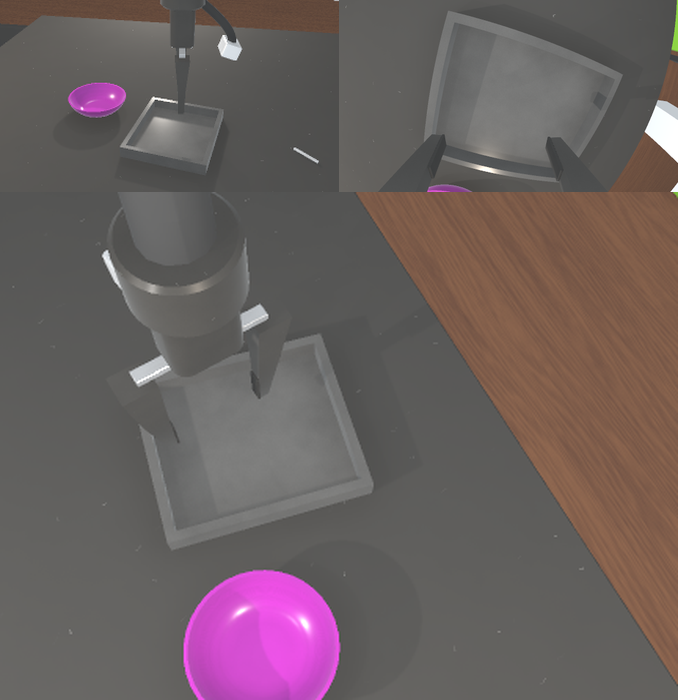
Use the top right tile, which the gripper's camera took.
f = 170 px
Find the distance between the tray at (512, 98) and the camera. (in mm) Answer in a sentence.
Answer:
From the lens, the tray at (512, 98) is about 164 mm away.
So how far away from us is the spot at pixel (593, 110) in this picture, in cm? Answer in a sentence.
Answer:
The camera is separated from the spot at pixel (593, 110) by 16.6 cm.
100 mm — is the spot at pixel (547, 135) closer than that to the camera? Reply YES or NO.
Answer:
NO
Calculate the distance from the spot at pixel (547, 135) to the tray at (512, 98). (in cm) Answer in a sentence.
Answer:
The distance from the spot at pixel (547, 135) to the tray at (512, 98) is 6.0 cm.
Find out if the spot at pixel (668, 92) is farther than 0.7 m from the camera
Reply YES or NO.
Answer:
YES
